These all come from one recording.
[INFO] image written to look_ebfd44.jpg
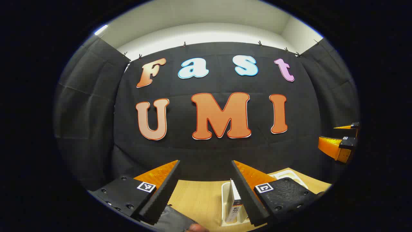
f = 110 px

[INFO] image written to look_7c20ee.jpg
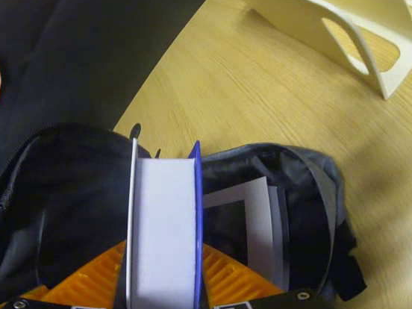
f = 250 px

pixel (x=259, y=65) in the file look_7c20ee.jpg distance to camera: 33.8 cm
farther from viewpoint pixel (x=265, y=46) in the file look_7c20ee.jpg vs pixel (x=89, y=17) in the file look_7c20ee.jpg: pixel (x=89, y=17) in the file look_7c20ee.jpg
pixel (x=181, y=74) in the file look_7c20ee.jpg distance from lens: 50.6 cm
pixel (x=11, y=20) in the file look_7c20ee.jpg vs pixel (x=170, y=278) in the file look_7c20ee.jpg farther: pixel (x=11, y=20) in the file look_7c20ee.jpg
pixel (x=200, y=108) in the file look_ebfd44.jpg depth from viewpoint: 65.4 cm
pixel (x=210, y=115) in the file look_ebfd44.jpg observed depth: 64.3 cm
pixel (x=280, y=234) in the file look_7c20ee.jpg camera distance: 22.2 cm
